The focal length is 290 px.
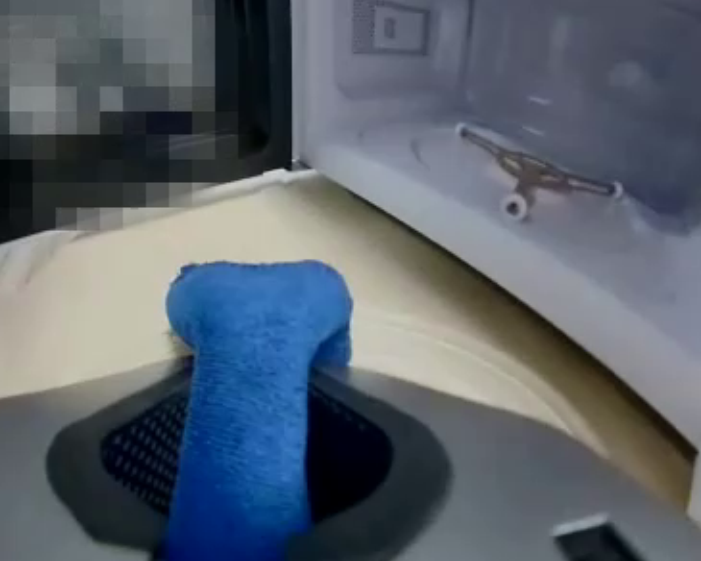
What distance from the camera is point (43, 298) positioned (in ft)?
0.38

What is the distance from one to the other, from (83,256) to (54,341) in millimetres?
72

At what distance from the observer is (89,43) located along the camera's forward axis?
93 mm

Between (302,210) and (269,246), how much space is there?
51 millimetres

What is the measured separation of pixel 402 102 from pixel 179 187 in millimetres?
246

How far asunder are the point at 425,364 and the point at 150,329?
137mm

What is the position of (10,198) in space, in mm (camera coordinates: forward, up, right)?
(110, 47, -242)

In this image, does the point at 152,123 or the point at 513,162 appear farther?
the point at 513,162

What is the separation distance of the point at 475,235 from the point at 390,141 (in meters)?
0.13

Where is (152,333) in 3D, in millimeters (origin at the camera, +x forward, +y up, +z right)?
(127, -32, -97)

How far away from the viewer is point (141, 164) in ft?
0.53

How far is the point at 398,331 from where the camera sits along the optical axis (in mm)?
157

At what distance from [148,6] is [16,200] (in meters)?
0.18

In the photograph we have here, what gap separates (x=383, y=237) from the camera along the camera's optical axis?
0.692 ft

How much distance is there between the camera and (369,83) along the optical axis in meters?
0.25

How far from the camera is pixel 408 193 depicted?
189 millimetres

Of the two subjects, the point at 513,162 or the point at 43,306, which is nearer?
the point at 43,306

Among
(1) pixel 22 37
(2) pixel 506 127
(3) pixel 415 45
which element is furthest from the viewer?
(2) pixel 506 127

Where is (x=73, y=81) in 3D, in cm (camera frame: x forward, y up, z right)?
(10.2, 12.8, -17.6)

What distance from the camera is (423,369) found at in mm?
145

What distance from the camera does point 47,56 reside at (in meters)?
0.08

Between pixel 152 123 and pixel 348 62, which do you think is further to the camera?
pixel 348 62

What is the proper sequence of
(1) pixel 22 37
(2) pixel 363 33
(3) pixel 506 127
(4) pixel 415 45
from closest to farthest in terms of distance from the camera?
(1) pixel 22 37 < (2) pixel 363 33 < (4) pixel 415 45 < (3) pixel 506 127
